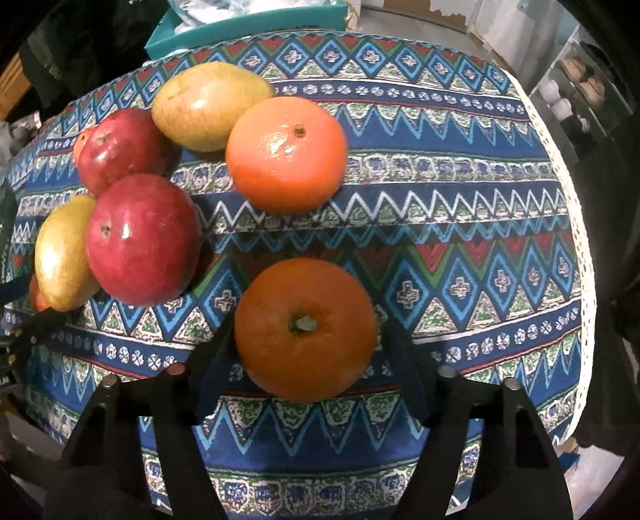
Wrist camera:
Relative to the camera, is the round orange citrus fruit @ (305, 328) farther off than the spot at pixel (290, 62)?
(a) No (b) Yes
a
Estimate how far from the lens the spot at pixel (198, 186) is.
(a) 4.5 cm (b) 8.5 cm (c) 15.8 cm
c
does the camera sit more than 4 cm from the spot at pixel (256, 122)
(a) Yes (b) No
a
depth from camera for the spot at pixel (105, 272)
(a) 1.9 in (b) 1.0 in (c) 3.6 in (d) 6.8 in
c
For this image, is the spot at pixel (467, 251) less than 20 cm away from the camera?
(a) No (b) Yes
b
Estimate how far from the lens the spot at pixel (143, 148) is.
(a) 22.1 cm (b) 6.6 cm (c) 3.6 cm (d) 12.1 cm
d
